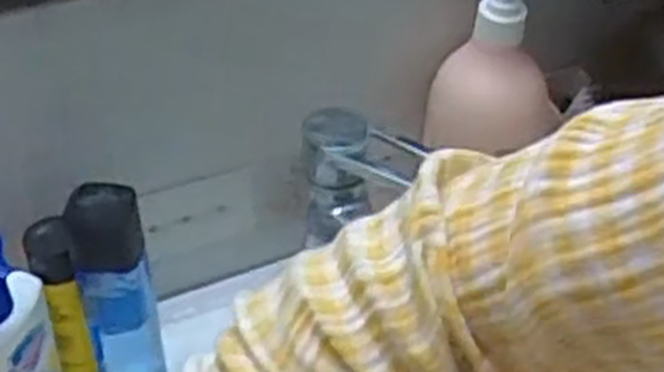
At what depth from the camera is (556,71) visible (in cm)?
80.7

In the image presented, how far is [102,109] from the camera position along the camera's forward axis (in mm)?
635

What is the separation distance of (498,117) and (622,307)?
0.36 metres

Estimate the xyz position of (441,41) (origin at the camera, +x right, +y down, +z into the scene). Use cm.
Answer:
(7.5, -9.9, 72.8)

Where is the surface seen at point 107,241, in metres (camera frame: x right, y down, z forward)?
(-0.129, 0.032, 0.608)

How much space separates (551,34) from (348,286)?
45.5 centimetres

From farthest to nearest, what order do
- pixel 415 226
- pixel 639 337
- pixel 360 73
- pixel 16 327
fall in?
pixel 360 73
pixel 16 327
pixel 415 226
pixel 639 337

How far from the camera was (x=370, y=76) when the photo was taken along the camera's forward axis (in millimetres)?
723

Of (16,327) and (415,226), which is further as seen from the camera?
(16,327)

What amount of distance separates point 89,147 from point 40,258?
74 mm

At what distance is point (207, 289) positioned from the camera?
776mm

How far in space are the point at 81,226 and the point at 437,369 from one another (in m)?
0.31

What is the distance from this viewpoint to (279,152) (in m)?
0.74

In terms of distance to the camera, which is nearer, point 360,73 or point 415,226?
point 415,226

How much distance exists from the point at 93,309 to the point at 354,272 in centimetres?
32.4

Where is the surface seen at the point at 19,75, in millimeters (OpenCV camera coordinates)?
(-174, -62, 589)

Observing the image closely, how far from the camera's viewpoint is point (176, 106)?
664mm

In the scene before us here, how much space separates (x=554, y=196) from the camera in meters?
0.33

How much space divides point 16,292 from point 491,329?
370 mm

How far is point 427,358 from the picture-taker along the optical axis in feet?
1.17

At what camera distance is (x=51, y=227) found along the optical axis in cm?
63.0

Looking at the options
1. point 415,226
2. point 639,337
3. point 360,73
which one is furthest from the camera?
point 360,73
